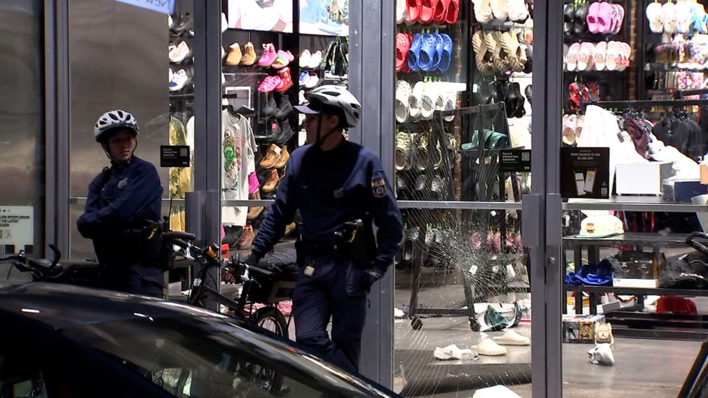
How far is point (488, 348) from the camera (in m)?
12.039
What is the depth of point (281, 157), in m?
13.258
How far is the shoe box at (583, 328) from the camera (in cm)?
1147.7
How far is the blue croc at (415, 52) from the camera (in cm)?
1243.7
